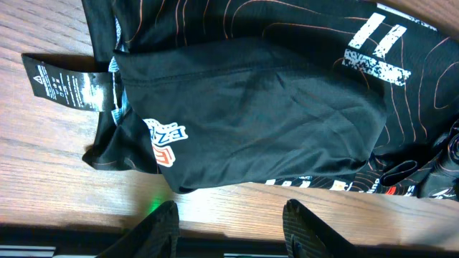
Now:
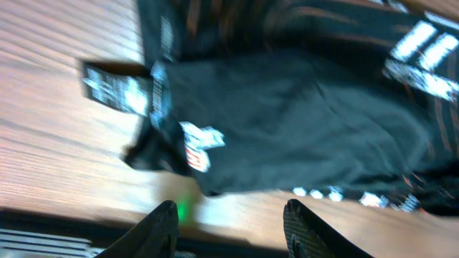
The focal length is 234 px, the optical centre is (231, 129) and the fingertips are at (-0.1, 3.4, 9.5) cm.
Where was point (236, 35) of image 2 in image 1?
[188, 22]
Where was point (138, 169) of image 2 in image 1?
[102, 169]
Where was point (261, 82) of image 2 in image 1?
[220, 73]
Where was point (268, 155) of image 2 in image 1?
[235, 147]
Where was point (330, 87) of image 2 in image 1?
[290, 77]
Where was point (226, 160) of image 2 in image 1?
[193, 155]
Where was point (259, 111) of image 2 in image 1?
[221, 102]
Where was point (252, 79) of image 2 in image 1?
[211, 70]
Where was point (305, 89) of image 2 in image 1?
[265, 79]
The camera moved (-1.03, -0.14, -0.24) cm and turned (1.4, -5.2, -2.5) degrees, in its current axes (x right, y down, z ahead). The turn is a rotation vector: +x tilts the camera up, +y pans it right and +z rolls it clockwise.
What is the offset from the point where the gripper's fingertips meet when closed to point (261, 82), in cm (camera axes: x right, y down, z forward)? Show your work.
In image 1: (220, 73)
Lens distortion: small
With the camera's turn undone = (220, 73) rotated by (-1.4, 5.2, 2.5) degrees = (244, 79)
Shift in x = 244 - 261 = -17 px
Pixels from centre = 244 - 231 = 13 px
Depth = (focal length * move right - pixels from centre * move ahead) / shift = (234 * (-1.03) - 13 * (-0.24)) / (-17) = (-241.02 - (-3.12)) / (-17) = -237.9 / (-17) = 14.0 cm
Right of the camera = (x - centre x) * depth / focal length = (261 - 231) * 14.0 / 234 = 1.8 cm
Down from the camera = (y - centre y) * depth / focal length = (82 - 129) * 14.0 / 234 = -2.8 cm
From the fingertips = (right, down, depth) - fingertips = (1.8, -2.8, 14.0) - (-0.1, 3.4, 9.5) = (1.9, -6.2, 4.5) cm
Would the fingertips close on that exact spot? no
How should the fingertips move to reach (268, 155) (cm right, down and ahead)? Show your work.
In image 1: (235, 147)
Lens distortion: small
With the camera's turn undone = (235, 147) rotated by (-1.4, 5.2, 2.5) degrees = (255, 154)
Shift in x = 255 - 268 = -13 px
Pixels from centre = 255 - 231 = 24 px
Depth = (focal length * move right - pixels from centre * move ahead) / shift = (234 * (-1.03) - 24 * (-0.24)) / (-13) = (-241.02 - (-5.76)) / (-13) = -235.26 / (-13) = 18.1 cm
Right of the camera = (x - centre x) * depth / focal length = (268 - 231) * 18.1 / 234 = 2.9 cm
Down from the camera = (y - centre y) * depth / focal length = (155 - 129) * 18.1 / 234 = 2.0 cm
From the fingertips = (right, down, depth) - fingertips = (2.9, 2.0, 18.1) - (-0.1, 3.4, 9.5) = (3.0, -1.4, 8.6) cm
Would the fingertips close on that exact spot? no
